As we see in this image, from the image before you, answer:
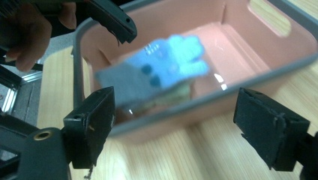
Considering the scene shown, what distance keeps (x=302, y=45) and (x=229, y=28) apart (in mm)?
137

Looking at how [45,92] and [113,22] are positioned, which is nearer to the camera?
[113,22]

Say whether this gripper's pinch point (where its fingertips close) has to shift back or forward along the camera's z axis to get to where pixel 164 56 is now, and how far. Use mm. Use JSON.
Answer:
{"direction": "forward", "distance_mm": 97}

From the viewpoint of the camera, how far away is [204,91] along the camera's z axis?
0.246m

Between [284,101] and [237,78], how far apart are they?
0.067 meters

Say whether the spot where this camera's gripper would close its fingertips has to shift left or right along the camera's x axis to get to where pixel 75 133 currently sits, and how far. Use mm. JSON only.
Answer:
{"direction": "left", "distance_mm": 41}

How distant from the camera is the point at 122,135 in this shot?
15.4 cm

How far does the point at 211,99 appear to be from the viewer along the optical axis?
15.1 centimetres

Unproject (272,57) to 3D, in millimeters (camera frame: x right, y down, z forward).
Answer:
(163, -47, 233)

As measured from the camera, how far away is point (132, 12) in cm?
26.1

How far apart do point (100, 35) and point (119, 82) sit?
0.121 m

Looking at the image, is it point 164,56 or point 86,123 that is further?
point 164,56

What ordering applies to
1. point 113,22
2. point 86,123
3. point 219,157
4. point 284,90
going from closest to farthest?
point 86,123 < point 113,22 < point 219,157 < point 284,90

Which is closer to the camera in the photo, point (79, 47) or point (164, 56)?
point (164, 56)

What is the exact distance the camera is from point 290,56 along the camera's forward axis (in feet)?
0.660

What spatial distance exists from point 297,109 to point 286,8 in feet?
0.413

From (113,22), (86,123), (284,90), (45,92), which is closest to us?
(86,123)

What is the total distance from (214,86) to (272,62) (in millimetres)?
87

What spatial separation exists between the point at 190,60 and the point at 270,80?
86 mm

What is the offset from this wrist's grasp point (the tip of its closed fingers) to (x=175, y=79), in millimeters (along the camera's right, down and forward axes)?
(11, -18, 78)

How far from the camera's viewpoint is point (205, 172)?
0.193m

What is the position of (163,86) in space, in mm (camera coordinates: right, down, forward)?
(6, -5, 191)

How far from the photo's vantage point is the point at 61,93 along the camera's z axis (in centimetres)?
30.5

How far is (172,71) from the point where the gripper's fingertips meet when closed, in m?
0.087

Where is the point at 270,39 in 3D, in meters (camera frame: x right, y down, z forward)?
(0.155, -0.070, 0.225)

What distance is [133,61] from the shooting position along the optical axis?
215mm

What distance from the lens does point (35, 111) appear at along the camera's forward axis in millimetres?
1111
